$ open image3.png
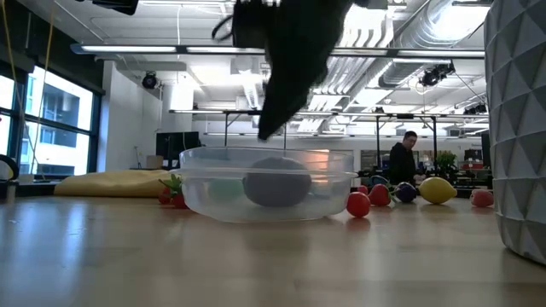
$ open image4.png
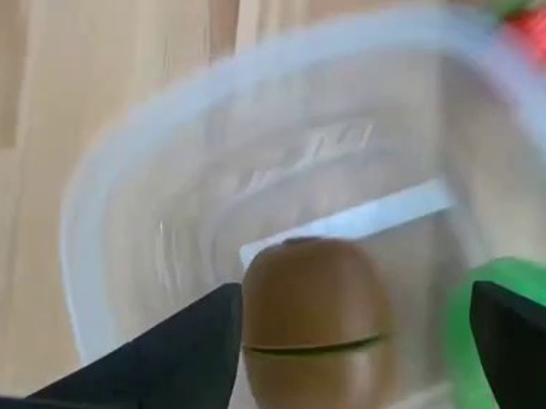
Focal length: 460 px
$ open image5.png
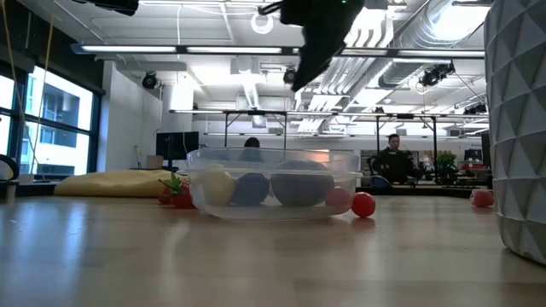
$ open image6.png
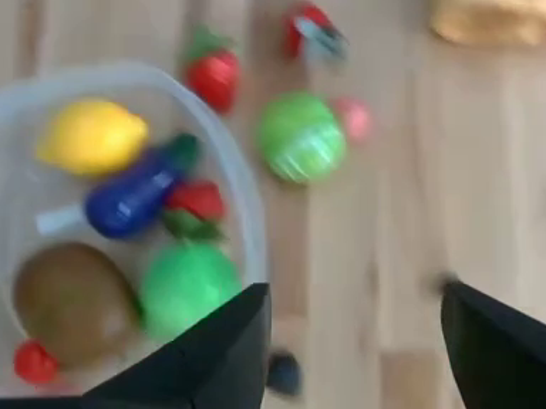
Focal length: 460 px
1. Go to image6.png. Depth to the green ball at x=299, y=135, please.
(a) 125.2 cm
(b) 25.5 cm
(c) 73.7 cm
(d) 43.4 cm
(b)
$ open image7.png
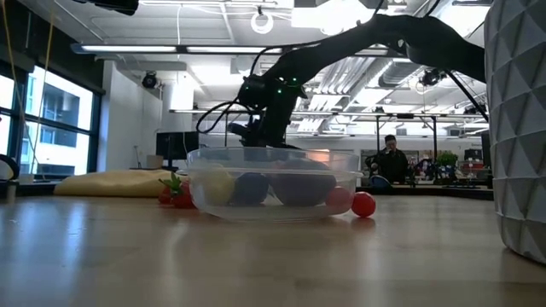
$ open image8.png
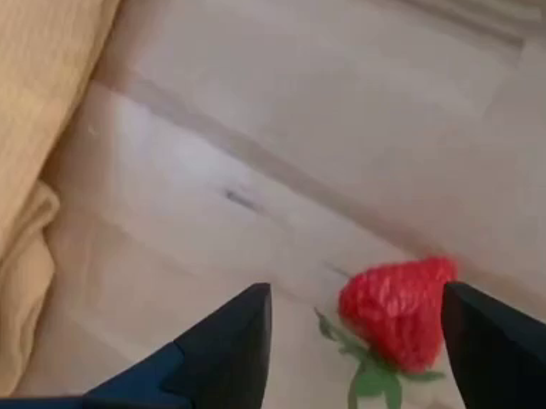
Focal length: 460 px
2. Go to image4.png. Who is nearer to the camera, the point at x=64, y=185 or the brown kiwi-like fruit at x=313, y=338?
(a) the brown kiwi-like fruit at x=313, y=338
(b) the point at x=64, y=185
(a)
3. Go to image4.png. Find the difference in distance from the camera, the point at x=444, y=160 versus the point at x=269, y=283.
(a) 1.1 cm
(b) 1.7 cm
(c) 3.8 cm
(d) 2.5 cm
(c)
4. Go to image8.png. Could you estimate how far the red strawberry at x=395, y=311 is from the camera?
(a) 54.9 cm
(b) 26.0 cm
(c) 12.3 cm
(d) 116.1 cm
(c)
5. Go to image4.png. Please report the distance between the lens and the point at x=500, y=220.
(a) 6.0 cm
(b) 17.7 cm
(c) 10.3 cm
(b)
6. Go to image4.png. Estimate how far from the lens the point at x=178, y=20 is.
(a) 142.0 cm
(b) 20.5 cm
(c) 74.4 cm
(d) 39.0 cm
(b)
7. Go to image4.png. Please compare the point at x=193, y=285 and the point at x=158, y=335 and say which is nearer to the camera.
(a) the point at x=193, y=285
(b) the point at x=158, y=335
(b)
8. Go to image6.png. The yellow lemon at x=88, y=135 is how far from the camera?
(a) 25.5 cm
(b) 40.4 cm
(a)
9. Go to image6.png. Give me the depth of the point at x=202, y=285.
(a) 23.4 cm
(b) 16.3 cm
(a)
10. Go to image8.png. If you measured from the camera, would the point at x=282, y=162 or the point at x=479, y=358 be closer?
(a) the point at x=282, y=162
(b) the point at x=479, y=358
(b)
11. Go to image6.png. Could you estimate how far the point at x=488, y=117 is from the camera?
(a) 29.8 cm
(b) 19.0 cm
(a)
